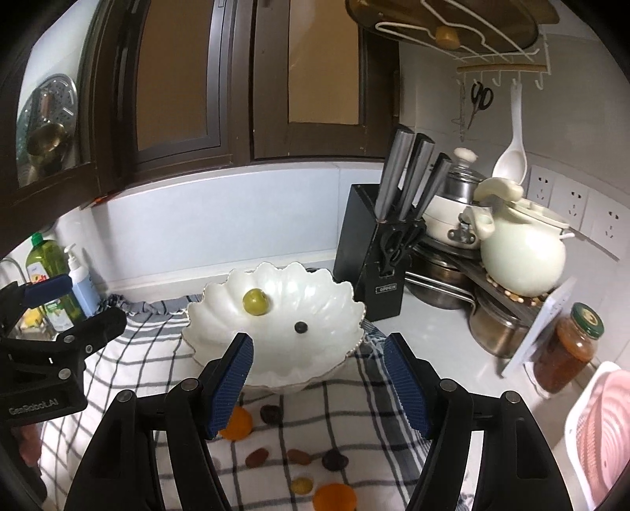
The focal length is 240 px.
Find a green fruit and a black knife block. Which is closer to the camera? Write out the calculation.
Green fruit: at (256, 302), depth ~ 41.8 cm
Black knife block: at (370, 252), depth ~ 36.2 cm
Comparison: 36.2 < 41.8
Answer: black knife block
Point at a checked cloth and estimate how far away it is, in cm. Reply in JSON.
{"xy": [346, 417], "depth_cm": 27.3}
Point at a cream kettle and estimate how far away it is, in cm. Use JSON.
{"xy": [519, 252], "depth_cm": 24.8}
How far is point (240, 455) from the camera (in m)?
0.218
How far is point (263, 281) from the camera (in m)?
0.471
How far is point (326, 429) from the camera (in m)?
0.258
